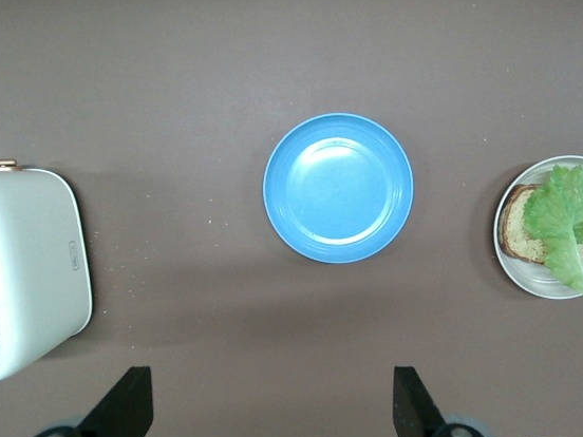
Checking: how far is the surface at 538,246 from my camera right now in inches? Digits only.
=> 21.6
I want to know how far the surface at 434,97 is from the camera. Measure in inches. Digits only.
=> 21.8
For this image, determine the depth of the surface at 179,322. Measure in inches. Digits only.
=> 23.1
